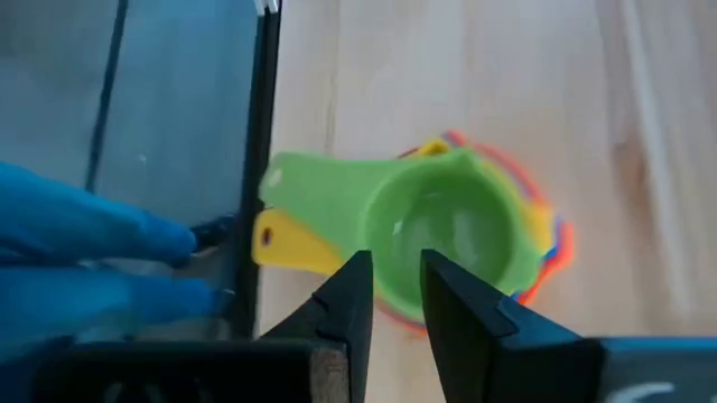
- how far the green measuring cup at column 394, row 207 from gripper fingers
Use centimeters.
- About 5.9 cm
